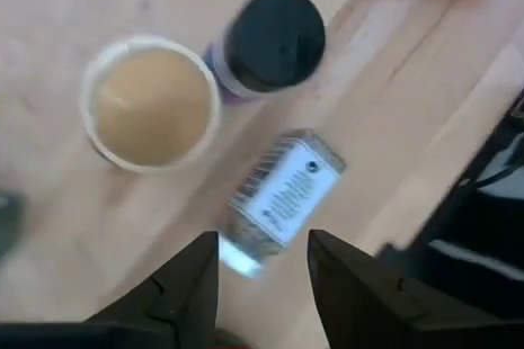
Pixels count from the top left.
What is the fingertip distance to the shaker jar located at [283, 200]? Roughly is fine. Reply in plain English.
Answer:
approx 137 mm
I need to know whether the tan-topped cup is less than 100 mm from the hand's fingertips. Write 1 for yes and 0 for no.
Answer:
1
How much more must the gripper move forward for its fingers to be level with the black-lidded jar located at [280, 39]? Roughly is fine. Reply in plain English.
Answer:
77 mm from the fingertips.
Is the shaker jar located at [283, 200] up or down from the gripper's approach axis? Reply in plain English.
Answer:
It's down in the gripper's frame.
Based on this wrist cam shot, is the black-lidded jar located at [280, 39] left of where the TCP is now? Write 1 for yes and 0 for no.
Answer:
0
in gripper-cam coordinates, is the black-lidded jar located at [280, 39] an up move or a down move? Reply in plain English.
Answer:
Up, in the camera frame.
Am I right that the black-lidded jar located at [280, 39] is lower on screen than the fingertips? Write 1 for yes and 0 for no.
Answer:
0.
